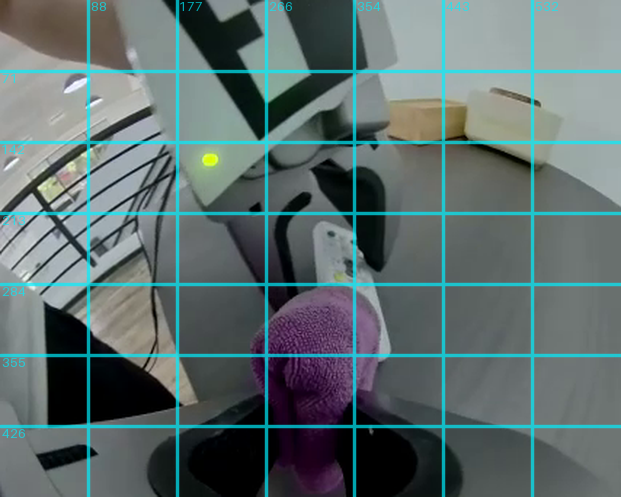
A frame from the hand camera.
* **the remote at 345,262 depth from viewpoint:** 18 cm
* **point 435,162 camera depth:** 38 cm
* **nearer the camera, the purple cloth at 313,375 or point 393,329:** the purple cloth at 313,375
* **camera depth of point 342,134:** 8 cm
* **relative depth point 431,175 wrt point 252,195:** 25 cm
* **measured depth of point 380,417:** 6 cm
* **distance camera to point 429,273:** 19 cm
